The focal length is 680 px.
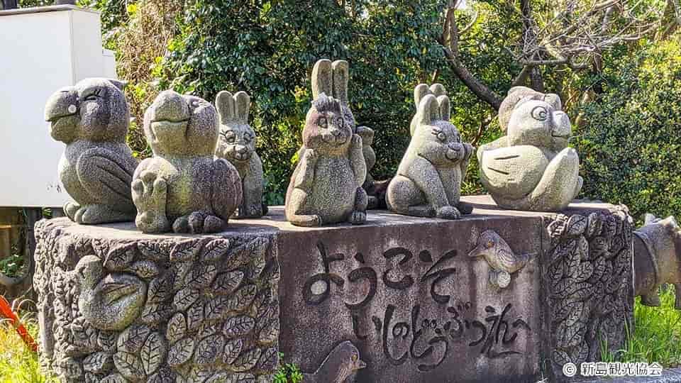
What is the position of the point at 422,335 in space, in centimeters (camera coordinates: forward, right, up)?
(458, 55, -97)

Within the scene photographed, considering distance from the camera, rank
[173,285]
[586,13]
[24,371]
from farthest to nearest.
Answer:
[586,13] → [24,371] → [173,285]

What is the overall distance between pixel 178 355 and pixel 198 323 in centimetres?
21

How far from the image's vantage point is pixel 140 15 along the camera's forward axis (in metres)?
8.76

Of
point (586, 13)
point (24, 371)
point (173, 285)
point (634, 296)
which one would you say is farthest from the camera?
point (586, 13)

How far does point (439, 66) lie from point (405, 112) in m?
0.70

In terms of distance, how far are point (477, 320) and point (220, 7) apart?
4524 millimetres

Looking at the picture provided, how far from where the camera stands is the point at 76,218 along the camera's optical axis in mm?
4523

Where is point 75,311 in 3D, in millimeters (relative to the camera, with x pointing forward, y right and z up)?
(3998, -1550, -703)

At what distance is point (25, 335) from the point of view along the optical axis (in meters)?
5.08

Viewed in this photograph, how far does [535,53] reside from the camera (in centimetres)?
945

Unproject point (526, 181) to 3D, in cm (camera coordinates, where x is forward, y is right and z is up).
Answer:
(514, 140, 7)

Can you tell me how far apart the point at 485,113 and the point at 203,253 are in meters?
7.15

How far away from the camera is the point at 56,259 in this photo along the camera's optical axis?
418cm

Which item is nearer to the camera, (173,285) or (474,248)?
(173,285)

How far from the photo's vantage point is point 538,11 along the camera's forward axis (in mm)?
10117

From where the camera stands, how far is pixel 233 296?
3.96 m

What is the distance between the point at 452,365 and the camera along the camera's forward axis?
15.4 ft

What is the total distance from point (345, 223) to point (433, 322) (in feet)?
2.98

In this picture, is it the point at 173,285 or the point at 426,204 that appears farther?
the point at 426,204

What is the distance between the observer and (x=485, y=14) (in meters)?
10.2

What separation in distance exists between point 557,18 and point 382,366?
258 inches
